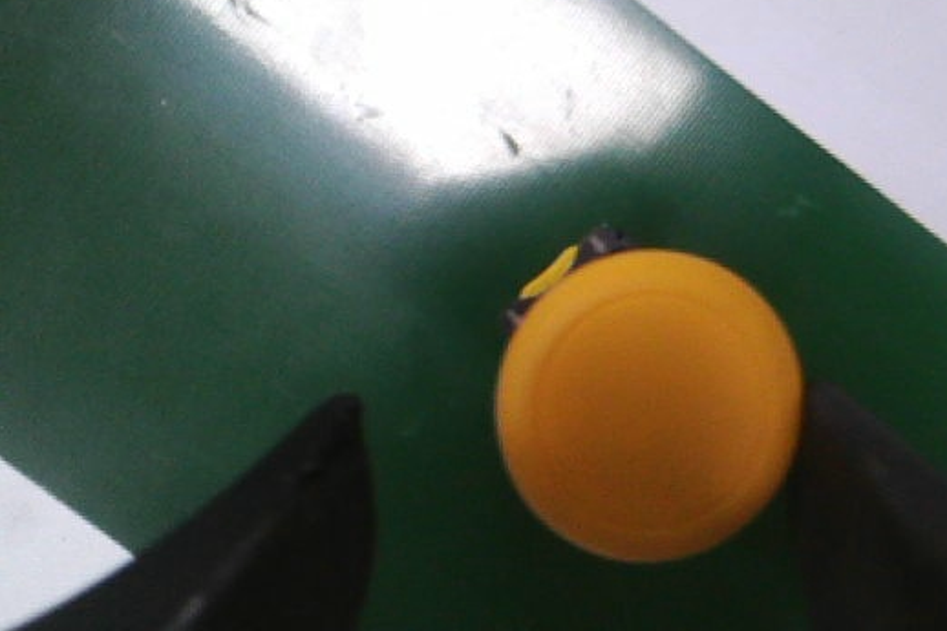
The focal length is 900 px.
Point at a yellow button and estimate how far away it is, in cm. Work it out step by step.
Pixel: (649, 405)
Opposite edges: (649, 251), (649, 560)
Size in pixels = 560 − 251 = 309 px
Real size ≈ 3.7 cm
Distance = focal length × real size ÷ size in pixels = 900 × 3.7 ÷ 309 = 10.8 cm
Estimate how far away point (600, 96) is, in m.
0.184
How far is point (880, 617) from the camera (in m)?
0.088
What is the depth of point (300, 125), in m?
0.182
